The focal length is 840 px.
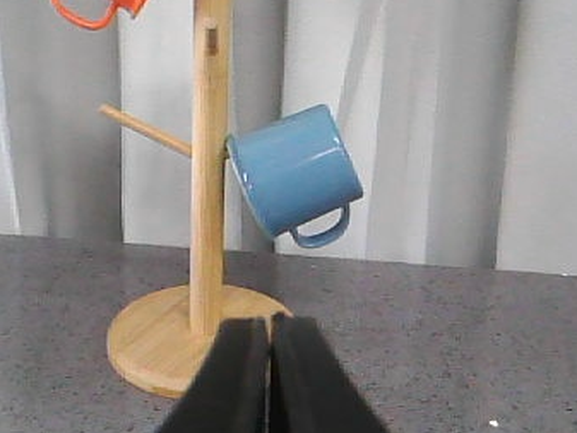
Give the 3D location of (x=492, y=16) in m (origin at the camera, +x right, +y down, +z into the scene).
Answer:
(0.152, -0.150, 0.623)

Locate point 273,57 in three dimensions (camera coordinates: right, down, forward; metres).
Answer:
(-0.012, -0.126, 0.657)

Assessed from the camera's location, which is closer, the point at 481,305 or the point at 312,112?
the point at 312,112

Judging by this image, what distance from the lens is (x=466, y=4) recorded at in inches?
24.39

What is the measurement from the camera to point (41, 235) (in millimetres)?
731

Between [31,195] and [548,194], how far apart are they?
1.403 feet

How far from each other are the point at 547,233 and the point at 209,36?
1.121 feet

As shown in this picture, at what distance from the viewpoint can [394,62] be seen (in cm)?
62.8

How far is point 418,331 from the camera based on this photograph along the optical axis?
23.49 inches

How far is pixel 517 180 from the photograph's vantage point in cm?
66.2

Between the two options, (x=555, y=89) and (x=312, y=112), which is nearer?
(x=312, y=112)

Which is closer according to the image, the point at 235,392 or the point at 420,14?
the point at 235,392

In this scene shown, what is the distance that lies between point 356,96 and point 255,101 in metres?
0.09

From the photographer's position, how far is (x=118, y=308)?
605 millimetres

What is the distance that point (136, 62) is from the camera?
682 millimetres

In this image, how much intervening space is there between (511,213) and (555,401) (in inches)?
7.34

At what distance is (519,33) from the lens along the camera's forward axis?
0.62 metres

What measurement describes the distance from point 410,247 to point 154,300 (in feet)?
0.72

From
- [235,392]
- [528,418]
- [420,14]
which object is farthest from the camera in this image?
[420,14]

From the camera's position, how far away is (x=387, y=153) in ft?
2.16

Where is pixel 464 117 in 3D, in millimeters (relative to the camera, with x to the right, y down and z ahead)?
(138, -78, 655)

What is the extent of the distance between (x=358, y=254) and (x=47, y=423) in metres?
0.30

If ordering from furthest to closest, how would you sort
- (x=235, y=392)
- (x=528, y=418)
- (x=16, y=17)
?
(x=16, y=17) → (x=528, y=418) → (x=235, y=392)
